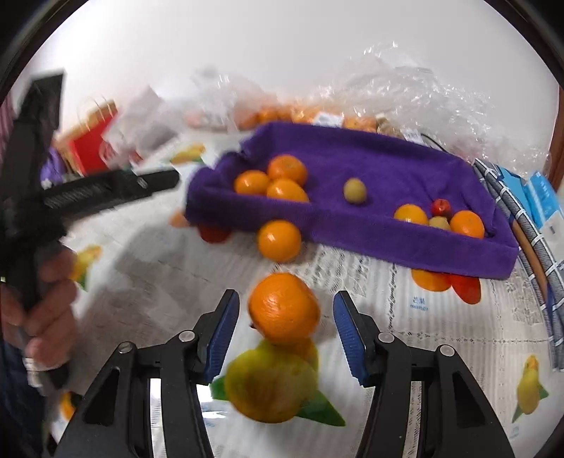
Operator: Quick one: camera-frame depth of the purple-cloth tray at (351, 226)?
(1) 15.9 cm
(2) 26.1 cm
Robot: (1) 15.9 cm
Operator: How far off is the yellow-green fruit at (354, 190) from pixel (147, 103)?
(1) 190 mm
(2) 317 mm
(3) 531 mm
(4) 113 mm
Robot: (3) 531 mm
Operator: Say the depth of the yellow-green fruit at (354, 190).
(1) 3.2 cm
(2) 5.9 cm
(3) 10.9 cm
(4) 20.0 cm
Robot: (4) 20.0 cm
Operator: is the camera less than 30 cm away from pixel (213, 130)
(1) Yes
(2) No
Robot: (2) No
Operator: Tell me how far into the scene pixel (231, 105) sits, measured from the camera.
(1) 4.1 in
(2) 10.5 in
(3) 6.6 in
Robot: (2) 10.5 in
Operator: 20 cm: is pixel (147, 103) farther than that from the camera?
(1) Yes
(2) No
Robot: (1) Yes
